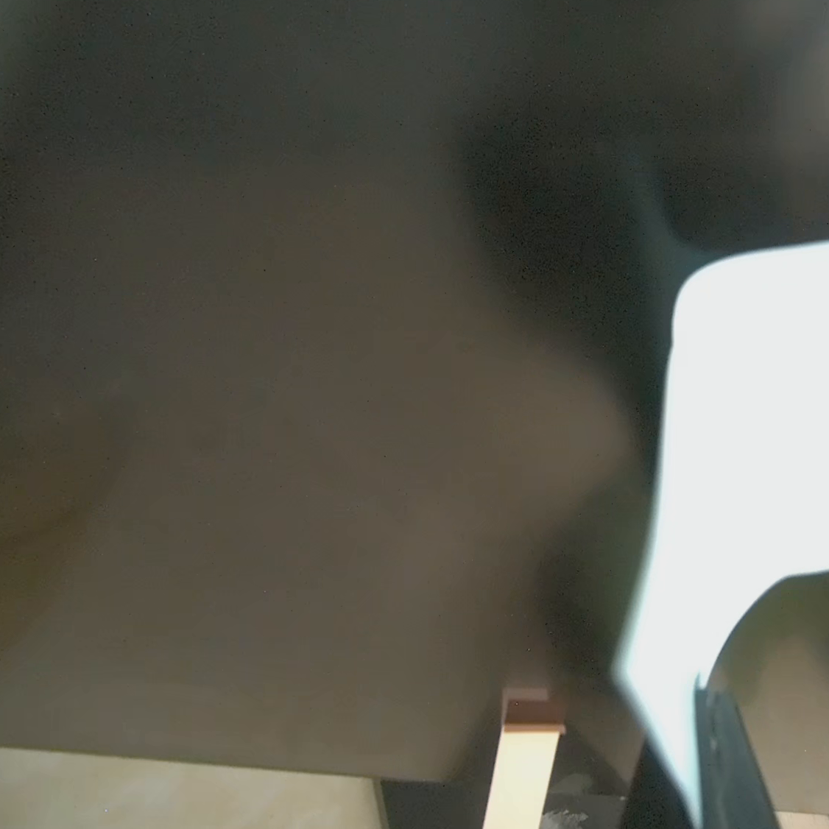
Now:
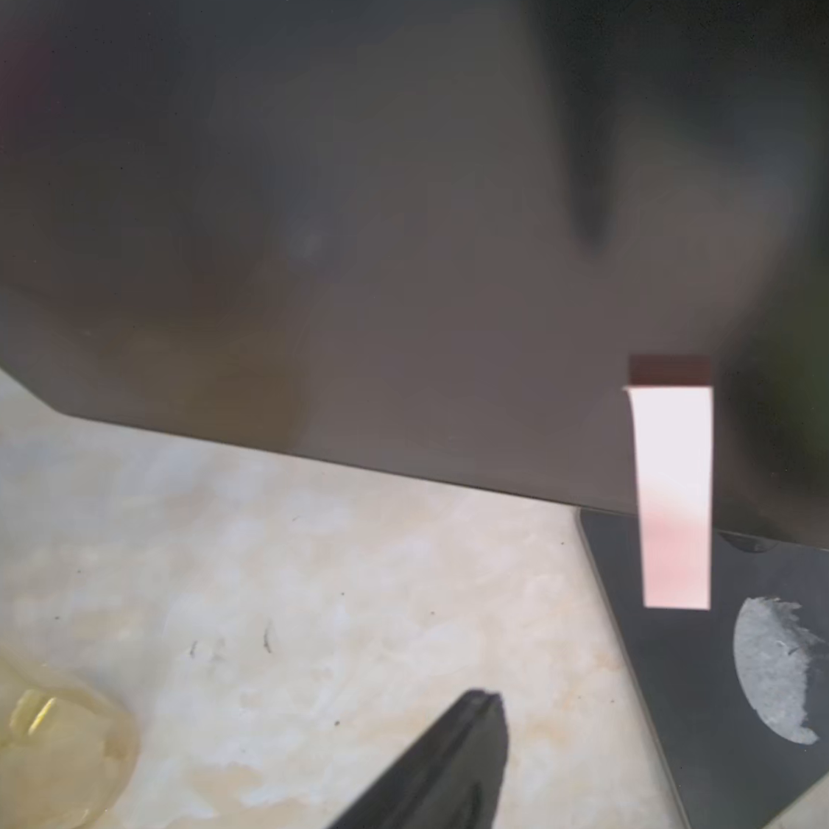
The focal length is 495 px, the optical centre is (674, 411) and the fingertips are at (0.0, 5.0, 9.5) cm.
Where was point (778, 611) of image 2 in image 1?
[565, 824]
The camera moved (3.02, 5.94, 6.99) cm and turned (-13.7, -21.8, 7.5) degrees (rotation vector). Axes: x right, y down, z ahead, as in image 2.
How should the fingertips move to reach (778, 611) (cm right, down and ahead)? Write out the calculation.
Same point in image 1: (565, 824)
Lens distortion: small, but non-square pixels can throw off triangulation
Depth by eye: about 33.5 cm
Right of the camera: about 7.0 cm
Down from the camera: about 12.6 cm
From the fingertips = (right, down, depth) - fingertips = (7.0, 12.6, 33.5) - (0.0, 5.0, 9.5) = (7.0, 7.6, 24.0) cm
Would closing now pinch that exact spot? no
